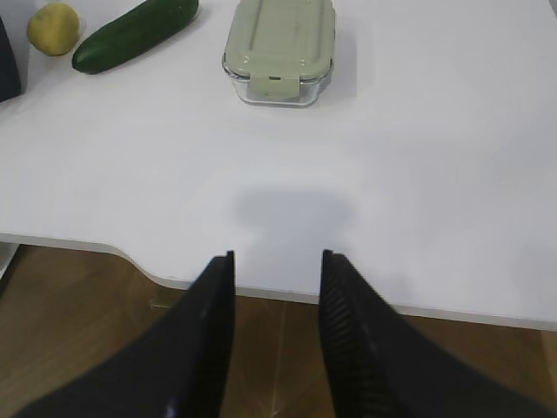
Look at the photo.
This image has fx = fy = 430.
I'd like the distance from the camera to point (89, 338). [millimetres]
Roughly 1125 mm
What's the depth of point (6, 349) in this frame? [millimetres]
Roughly 1105 mm
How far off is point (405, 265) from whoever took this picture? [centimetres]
Roughly 34.0 cm
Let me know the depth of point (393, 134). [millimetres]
Roughly 421 mm
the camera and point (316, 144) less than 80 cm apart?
Yes
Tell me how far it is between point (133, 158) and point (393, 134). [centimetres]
Roughly 25.2 cm
